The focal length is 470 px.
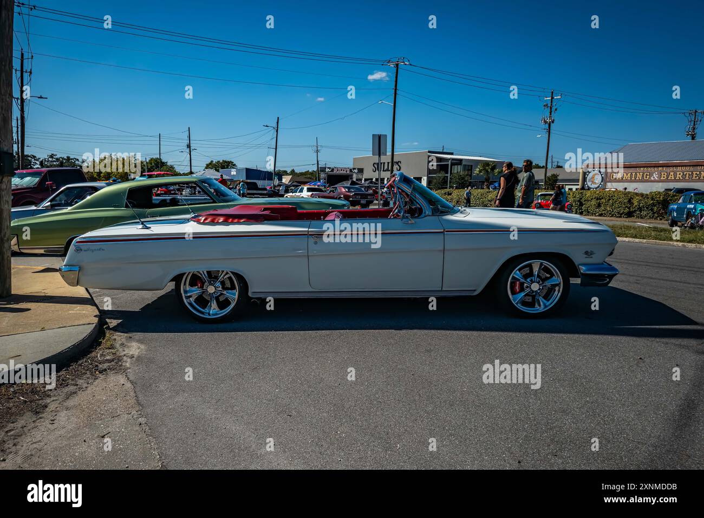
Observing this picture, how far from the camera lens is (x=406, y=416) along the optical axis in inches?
116

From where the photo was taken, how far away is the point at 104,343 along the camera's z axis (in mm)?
4379

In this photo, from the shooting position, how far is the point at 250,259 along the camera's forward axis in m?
4.66

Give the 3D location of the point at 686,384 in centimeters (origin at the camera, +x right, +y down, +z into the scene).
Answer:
(240, 90, 335)

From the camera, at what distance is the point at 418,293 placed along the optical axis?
15.5ft

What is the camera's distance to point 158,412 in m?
3.06

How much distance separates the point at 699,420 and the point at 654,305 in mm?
3000

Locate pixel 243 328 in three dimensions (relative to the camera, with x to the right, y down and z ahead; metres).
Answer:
(-1.10, 0.70, 4.72)

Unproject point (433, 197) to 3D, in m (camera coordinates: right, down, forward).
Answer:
(0.87, -0.66, 4.99)

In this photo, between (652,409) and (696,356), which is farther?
(696,356)

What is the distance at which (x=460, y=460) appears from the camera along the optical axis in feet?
8.13

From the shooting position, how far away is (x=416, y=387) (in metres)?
3.34

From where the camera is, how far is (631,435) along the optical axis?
2.70 meters

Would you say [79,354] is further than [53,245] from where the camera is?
No

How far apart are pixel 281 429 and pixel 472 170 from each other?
74032 millimetres

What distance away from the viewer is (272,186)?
4459 centimetres

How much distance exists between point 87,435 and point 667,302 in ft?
20.0

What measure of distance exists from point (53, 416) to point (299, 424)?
5.34 feet

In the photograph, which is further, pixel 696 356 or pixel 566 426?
pixel 696 356

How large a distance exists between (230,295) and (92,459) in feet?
7.99

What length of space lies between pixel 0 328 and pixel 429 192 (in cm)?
448

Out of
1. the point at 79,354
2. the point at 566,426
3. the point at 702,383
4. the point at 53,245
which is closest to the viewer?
the point at 566,426

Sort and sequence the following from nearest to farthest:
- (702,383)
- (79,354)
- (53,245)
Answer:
(702,383) < (79,354) < (53,245)
